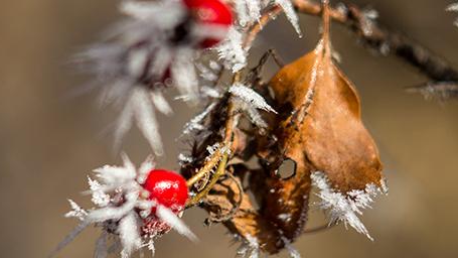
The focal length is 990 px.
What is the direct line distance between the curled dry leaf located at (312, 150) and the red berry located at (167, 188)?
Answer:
4.1 cm
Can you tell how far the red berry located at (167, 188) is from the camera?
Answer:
17.8 cm
